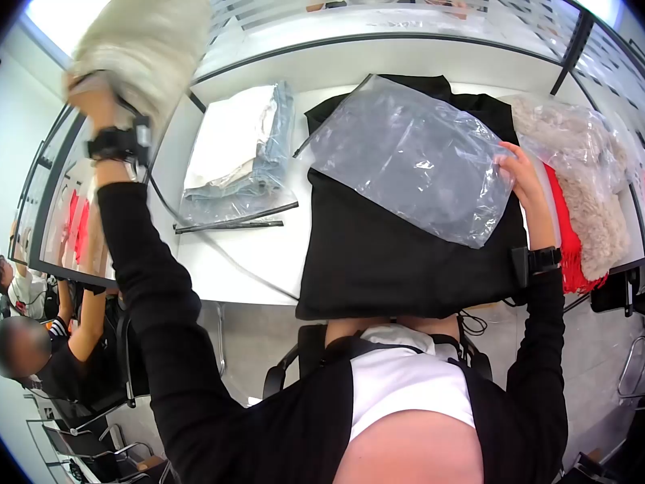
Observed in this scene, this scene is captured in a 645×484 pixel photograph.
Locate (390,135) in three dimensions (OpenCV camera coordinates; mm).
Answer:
(121, -191, 404)

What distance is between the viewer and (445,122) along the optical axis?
366 mm

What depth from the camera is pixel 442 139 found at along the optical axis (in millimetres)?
367

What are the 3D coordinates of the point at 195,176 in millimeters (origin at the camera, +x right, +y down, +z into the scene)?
(-248, -127, 428)

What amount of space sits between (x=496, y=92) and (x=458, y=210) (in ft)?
1.139

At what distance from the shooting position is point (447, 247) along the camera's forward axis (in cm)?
36.5

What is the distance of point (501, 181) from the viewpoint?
0.320m

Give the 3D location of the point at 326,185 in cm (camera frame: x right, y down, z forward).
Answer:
(0.7, -9.9, 42.8)

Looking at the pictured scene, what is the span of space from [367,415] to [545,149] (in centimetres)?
52.2

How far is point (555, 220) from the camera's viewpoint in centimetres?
32.1

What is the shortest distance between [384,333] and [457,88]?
1.828ft

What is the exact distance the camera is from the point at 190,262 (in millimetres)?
479

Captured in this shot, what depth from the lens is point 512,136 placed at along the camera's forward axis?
34.9cm

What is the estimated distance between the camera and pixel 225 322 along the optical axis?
3.709ft

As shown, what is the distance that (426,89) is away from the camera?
1.367 feet

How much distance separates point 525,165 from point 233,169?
50.6 cm
